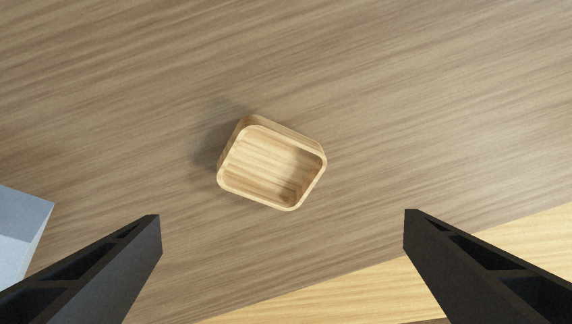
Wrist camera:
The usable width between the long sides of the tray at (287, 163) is 54 mm.
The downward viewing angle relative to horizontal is 58 deg.
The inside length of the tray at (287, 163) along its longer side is 67 mm.
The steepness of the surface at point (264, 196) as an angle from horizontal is 89 deg.
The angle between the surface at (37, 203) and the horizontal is 90 deg.
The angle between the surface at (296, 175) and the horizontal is 0 deg.
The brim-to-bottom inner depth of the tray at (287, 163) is 15 mm.
